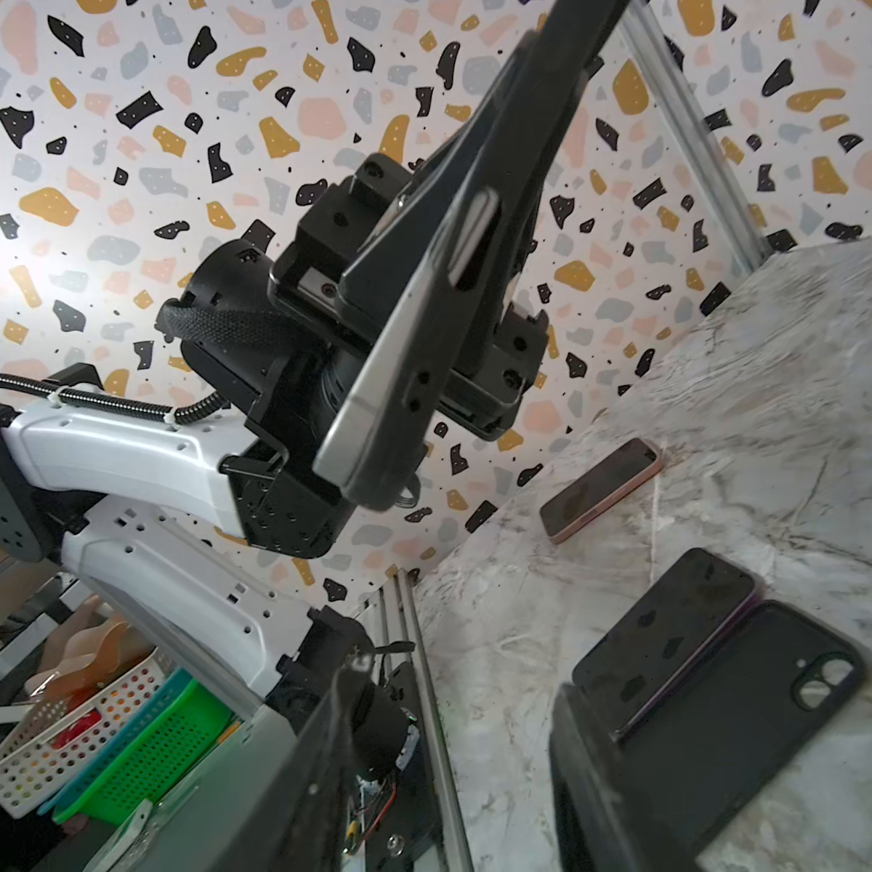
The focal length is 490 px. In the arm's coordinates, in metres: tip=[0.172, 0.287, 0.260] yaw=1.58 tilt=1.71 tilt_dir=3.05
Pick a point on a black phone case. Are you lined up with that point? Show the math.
Black phone case: at (732, 724)
Where the gripper would land if lowered vertically: below the image
Offset right in the image ≈ 0.037 m
Offset up in the image ≈ 0.155 m
Image right, in the arm's axes = (cos(yaw), sin(yaw)) = (cos(1.58), sin(1.58)) = (-0.009, 1.000)
Image up, in the arm's axes = (-sin(yaw), cos(yaw)) = (-1.000, -0.009)
Move = offset right * image right + offset up * image up = 0.037 * (-0.009, 1.000) + 0.155 * (-1.000, -0.009) = (-0.155, 0.036) m
New position = tip + move = (0.172, 0.287) + (-0.155, 0.036) = (0.017, 0.323) m
Distance to move = sqrt((-0.155)^2 + 0.036^2) = 0.159 m
Lined up (within 0.02 m)? 0.159 >= 0.02, so no
